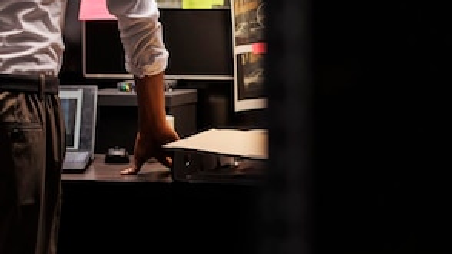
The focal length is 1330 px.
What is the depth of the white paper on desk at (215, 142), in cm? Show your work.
Endpoints: (164, 146), (267, 145)
Real size ≈ 22.0 cm
Size in the image = √((267 - 164)² + (146 - 145)²) = 103 px
Distance from the camera = focal length · real size / size in the image = 1330 · 22.0 / 103 = 284.1 cm
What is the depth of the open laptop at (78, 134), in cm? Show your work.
Endpoints: (78, 85), (78, 173)
Real size ≈ 20.7 cm
Size in the image = 173 - 85 = 88 px
Distance from the camera = focal length · real size / size in the image = 1330 · 20.7 / 88 = 312.9 cm
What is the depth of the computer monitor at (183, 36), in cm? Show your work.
Endpoints: (82, 44), (232, 44)
Real size ≈ 36.8 cm
Size in the image = 232 - 82 = 150 px
Distance from the camera = focal length · real size / size in the image = 1330 · 36.8 / 150 = 326.3 cm
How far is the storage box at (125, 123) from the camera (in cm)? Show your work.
Endpoints: (96, 119), (196, 119)
Real size ≈ 23.9 cm
Size in the image = 196 - 96 = 100 px
Distance from the camera = focal length · real size / size in the image = 1330 · 23.9 / 100 = 317.9 cm
